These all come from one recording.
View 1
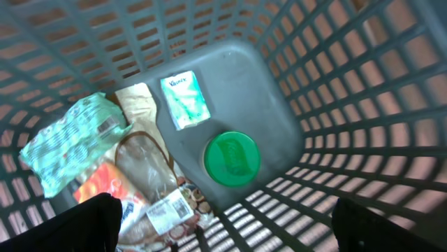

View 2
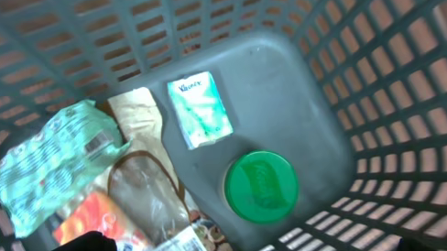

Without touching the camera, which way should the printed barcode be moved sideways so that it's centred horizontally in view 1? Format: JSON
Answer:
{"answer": "right"}
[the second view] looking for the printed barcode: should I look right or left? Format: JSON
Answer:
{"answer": "left"}
